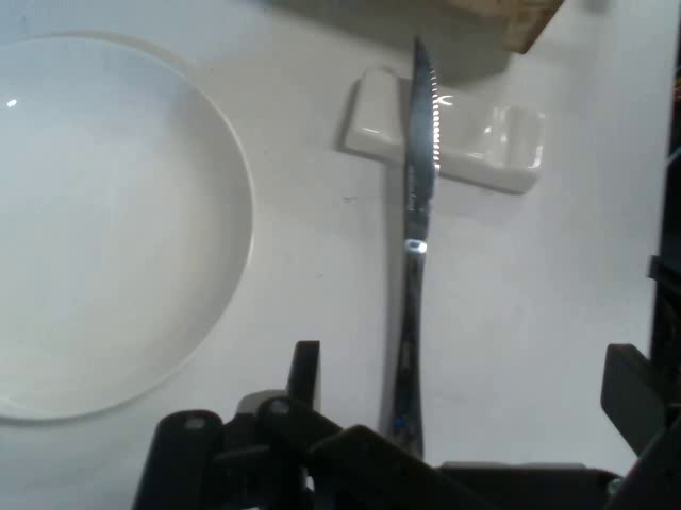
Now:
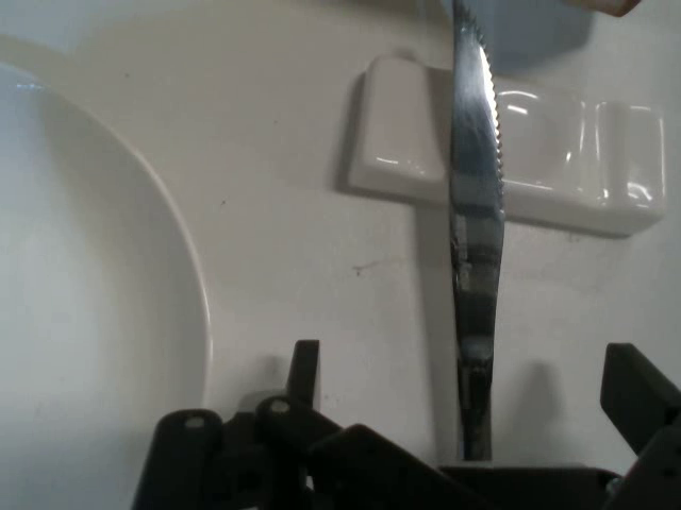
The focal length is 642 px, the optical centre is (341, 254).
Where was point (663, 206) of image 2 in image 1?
[540, 171]
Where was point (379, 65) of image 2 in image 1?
[368, 73]
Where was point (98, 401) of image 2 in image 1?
[180, 263]
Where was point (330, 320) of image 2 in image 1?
[326, 230]
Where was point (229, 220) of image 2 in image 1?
[267, 163]
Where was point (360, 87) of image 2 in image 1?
[356, 87]
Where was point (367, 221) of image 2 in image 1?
[355, 171]
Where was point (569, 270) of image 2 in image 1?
[482, 212]
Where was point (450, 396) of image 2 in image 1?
[399, 284]
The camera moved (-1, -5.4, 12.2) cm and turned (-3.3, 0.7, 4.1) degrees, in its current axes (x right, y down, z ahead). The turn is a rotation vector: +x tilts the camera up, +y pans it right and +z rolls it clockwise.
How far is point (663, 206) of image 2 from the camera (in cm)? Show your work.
In image 1: (540, 171)
Lens distortion: small
Without the rotation = (540, 171) rotated by (3.3, -0.7, -4.1) degrees = (526, 120)
Parallax in x = 526 - 663 = -137 px
Pixels from centre = 526 - 341 = 185 px
Depth = (focal length × move right - pixels from centre × move ahead) / parallax = (642 × (-1) - 185 × 12.2) / (-137) = (-642 - 2257) / (-137) = -2899 / (-137) = 21.2 cm
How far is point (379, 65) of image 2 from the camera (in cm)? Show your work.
In image 1: (368, 73)
Lens distortion: small
Without the rotation = (368, 73) rotated by (3.3, -0.7, -4.1) degrees = (346, 31)
Parallax in y = 31 - 65 = -34 px
Pixels from centre = 31 - 254 = -223 px
Depth = (focal length × move down - pixels from centre × move ahead) / parallax = (642 × (-5.4) - (-223) × 12.2) / (-34) = (-3466.8 - (-2720.6)) / (-34) = -746.2 / (-34) = 21.9 cm
